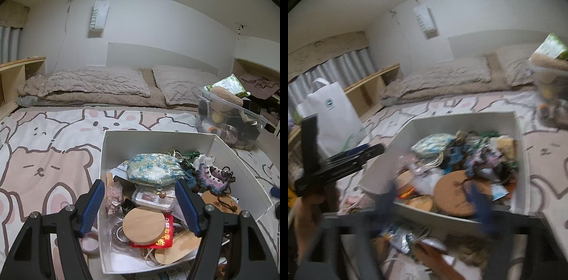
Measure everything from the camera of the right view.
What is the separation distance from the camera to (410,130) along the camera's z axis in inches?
16.25

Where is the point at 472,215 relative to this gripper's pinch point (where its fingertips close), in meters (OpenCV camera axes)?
(0.055, 0.061, 0.031)

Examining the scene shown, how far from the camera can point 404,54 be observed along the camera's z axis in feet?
3.753

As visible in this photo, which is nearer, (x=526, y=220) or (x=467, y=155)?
(x=526, y=220)

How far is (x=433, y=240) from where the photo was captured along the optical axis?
17.2 cm

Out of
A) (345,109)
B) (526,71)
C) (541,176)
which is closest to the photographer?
(541,176)

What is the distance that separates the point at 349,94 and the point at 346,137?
0.673 metres

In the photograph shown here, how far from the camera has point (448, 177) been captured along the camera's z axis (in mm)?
232

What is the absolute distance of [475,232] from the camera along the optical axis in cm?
13.9

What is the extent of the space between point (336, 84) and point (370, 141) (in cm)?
37.7

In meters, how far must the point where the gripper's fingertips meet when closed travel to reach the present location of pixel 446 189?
0.092

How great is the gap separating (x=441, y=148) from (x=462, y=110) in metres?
0.368

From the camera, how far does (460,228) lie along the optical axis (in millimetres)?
146

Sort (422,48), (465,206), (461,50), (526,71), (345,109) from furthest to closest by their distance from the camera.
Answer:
(422,48) → (461,50) → (345,109) → (526,71) → (465,206)

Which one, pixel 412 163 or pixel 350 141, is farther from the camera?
pixel 350 141

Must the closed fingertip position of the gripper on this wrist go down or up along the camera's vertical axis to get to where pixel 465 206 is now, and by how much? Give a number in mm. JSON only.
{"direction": "down", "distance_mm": 51}

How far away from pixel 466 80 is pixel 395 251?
851 mm

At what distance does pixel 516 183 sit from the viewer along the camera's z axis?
0.212 m

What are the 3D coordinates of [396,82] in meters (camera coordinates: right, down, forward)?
(-0.281, -0.514, 1.085)

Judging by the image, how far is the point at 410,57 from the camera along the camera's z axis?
1.153 m

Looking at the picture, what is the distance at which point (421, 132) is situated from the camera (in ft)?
1.422

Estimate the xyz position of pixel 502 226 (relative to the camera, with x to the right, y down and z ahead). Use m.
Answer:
(0.046, 0.053, 0.060)

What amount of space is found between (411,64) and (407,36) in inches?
12.41

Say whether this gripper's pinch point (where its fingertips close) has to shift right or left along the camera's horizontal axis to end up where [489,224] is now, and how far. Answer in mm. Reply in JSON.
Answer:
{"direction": "right", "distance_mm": 32}

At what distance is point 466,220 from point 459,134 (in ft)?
0.758

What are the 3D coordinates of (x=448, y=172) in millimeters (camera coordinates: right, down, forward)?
(44, 70, 280)

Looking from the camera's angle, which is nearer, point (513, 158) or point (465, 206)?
point (465, 206)
